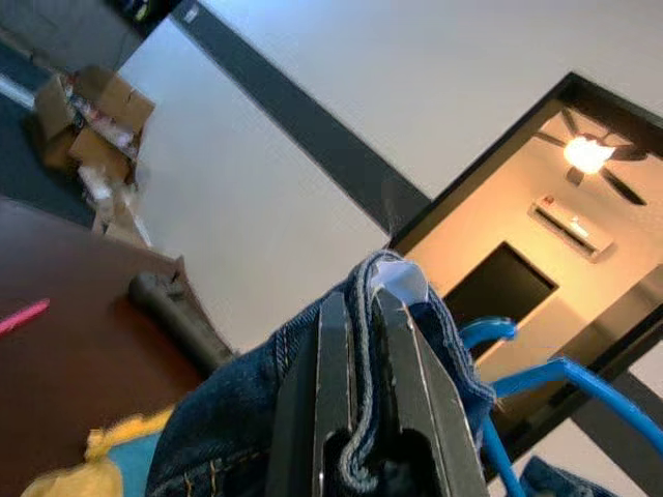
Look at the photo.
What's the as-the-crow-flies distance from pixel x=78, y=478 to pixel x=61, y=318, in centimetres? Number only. 18.3
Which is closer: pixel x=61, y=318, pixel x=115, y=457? pixel x=115, y=457
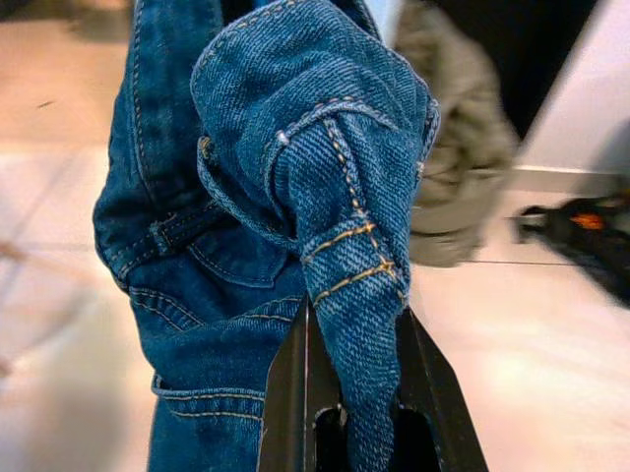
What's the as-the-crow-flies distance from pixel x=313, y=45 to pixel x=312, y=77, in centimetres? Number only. 1.7
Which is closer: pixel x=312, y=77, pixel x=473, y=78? pixel x=312, y=77
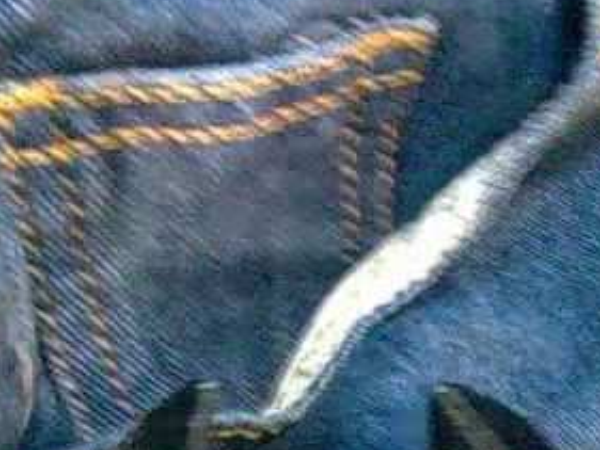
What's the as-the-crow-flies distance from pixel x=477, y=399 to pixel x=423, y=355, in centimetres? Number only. 2.1
